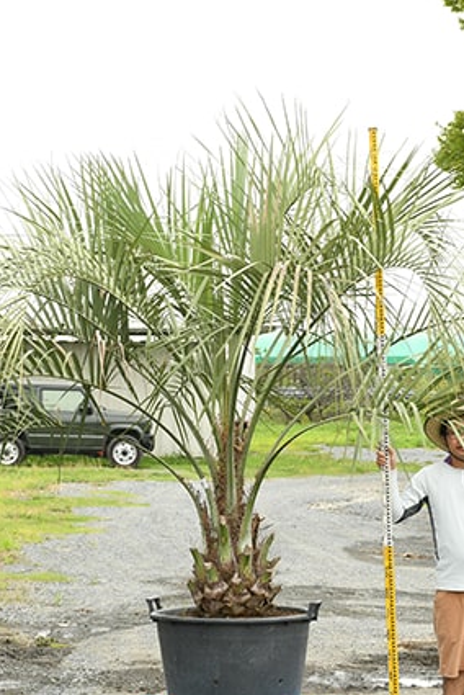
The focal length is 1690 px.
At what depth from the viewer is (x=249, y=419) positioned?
9.00 meters

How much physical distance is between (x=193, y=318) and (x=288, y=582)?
24.0 ft

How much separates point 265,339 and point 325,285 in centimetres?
538

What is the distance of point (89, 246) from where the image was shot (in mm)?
8746

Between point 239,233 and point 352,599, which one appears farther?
point 352,599

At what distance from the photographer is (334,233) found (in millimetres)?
8505

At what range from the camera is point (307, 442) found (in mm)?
45690

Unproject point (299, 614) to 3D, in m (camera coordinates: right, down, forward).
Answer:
(0.36, 1.39, 8.83)

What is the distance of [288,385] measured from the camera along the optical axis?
9057 mm

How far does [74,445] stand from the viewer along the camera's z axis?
36196 mm

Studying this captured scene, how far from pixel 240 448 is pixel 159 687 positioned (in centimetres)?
217

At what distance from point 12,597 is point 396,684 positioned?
6.45m

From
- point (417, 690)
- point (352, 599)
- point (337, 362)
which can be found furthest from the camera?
point (352, 599)

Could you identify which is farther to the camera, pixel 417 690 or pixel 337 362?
pixel 417 690

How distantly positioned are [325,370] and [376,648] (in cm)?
352

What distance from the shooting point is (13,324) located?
8.03 metres

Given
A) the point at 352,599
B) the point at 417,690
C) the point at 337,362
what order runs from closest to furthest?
the point at 337,362 → the point at 417,690 → the point at 352,599

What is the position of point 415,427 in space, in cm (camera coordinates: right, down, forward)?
(85, 37, 784)

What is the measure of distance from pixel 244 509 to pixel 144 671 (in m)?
2.42

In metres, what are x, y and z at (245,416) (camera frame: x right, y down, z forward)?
(0.07, 0.36, 8.85)

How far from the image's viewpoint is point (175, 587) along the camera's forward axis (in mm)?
15233

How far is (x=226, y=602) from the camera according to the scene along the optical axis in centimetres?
864

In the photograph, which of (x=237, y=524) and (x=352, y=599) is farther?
(x=352, y=599)
